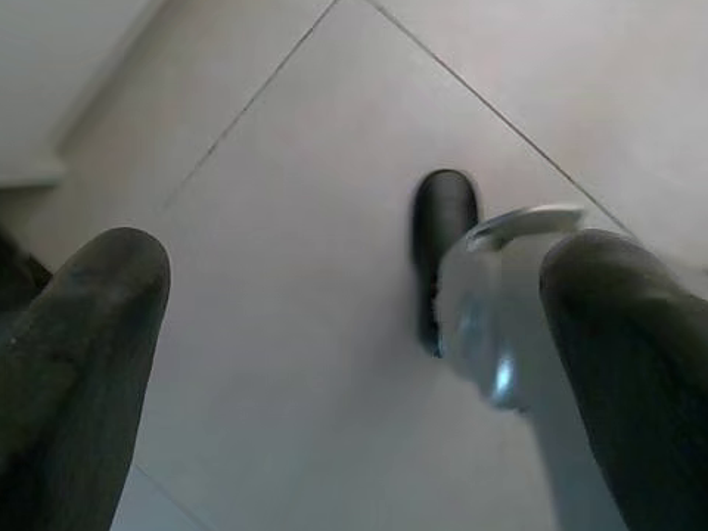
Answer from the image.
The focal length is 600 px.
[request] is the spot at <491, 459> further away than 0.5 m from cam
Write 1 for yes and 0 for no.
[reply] 1
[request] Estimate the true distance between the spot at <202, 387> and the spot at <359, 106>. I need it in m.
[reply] 0.337 m
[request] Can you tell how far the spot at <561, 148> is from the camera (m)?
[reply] 0.593 m
